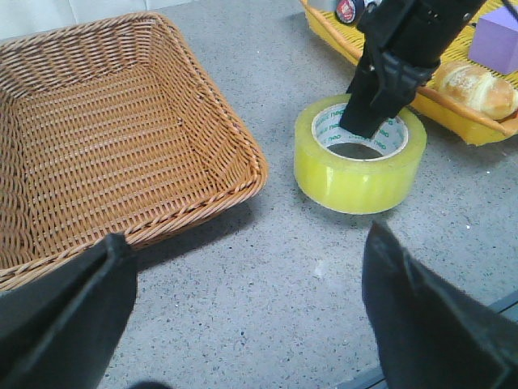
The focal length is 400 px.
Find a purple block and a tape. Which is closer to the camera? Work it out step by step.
Purple block: pixel (494, 49), depth ~ 51.4 cm
Tape: pixel (348, 180), depth ~ 32.6 cm
Comparison: 32.6 < 51.4
Answer: tape
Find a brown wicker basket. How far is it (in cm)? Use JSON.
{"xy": [123, 139], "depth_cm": 43.6}
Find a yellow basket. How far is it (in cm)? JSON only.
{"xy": [479, 130], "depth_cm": 38.3}
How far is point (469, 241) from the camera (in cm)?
36.5
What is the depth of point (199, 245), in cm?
36.2
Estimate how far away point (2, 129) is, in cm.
42.3
